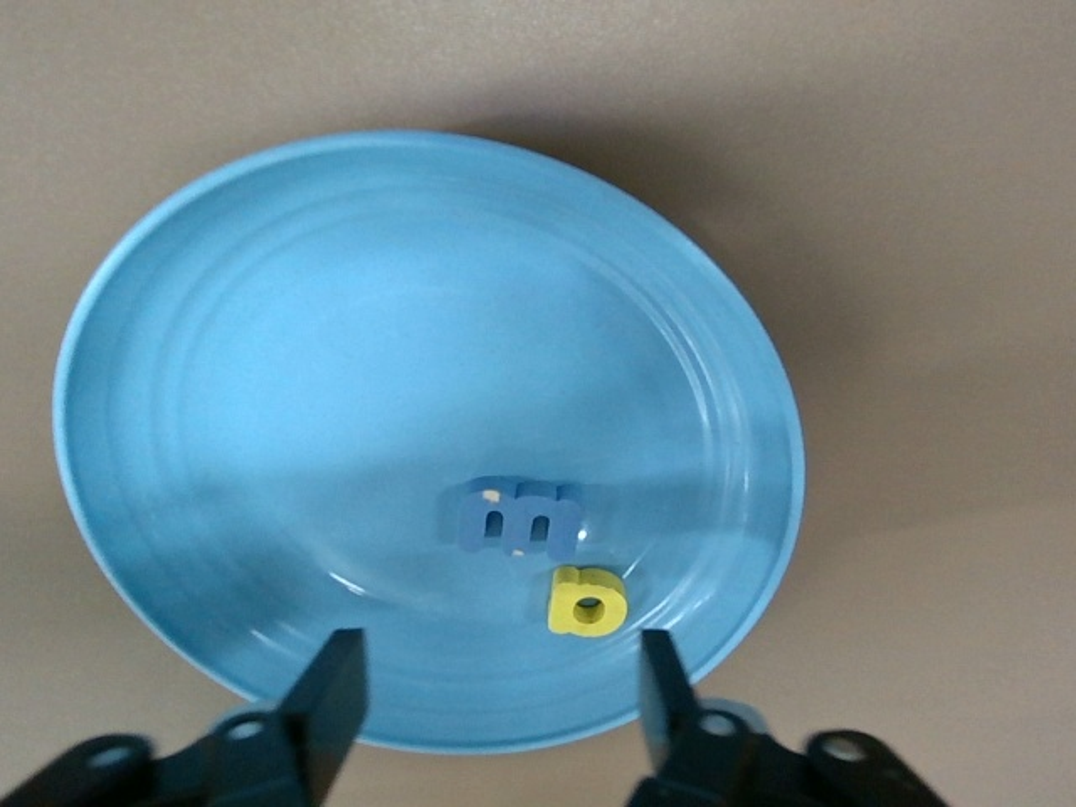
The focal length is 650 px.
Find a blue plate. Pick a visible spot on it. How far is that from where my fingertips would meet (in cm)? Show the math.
Where the fingertips would meet: pixel (502, 657), depth: about 16.4 cm
Blue plate: pixel (338, 337), depth: about 17.4 cm
Forward = object depth - fingertip depth = 17.4 - 16.4 = 1.0 cm
Right of the fingertips: about -4.4 cm
Down from the fingertips: about -8.2 cm
Straight-line distance = sqrt(forward^2 + right^2 + down^2) = sqrt(1.0^2 + (-4.4)^2 + (-8.2)^2) = 9.4 cm
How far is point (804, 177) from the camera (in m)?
0.16
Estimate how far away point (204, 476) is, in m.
0.19
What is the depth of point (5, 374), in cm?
18.7
